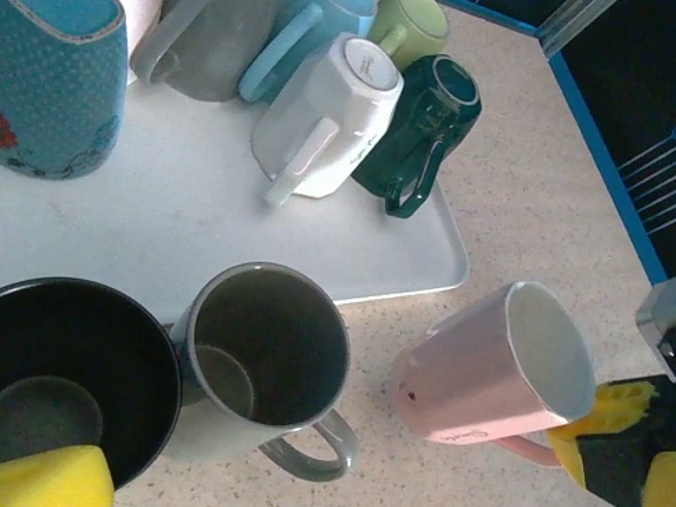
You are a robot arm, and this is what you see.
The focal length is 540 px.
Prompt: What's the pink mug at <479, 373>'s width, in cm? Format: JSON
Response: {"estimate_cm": 11}

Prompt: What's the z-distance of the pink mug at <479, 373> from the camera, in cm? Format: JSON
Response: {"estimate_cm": 29}

